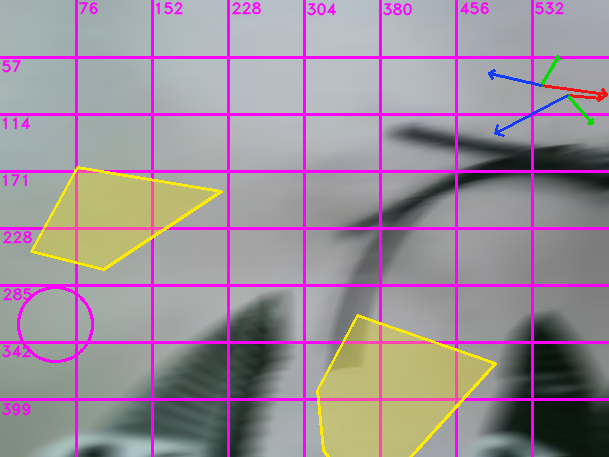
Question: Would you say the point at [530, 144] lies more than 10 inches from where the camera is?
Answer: no

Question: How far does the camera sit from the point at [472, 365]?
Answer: 6 inches

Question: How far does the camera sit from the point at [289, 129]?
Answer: 6 inches

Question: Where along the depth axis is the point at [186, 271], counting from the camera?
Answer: 6 inches

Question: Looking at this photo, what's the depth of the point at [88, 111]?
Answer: 7 inches

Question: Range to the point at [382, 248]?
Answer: 6 inches

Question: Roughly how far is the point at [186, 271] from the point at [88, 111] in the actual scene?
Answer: 3 inches

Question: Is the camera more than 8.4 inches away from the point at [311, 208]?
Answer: no

